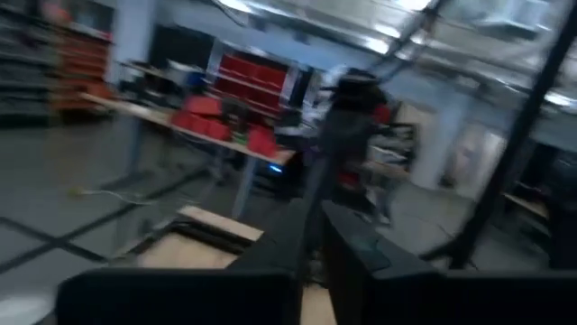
From where the camera stands, is the point at 162,119 or the point at 309,16 closer? Reply in plain English.
Comparing how far the point at 162,119 and the point at 309,16 are from the camera, the nearer is the point at 162,119.

From where the camera stands, is the point at 41,219 or the point at 186,25 closer? Reply in plain English.
Comparing how far the point at 41,219 and the point at 186,25 are from the camera, the nearer is the point at 41,219.

Is the point at 264,76 less than 9 feet out from the lens?
No.

Is the point at 264,41 more than 30 feet from where the picture was taken?
No.

Let me know the depth of the point at 82,120. Use feet. Reply in plain English.
The scene depth at the point at 82,120 is 13 feet.

Compute the norm of the vector from the point at 264,41 to the point at 186,25. Use feet. Reply in plain English.
Measured in 3D, the distance from the point at 264,41 to the point at 186,25 is 4 feet.

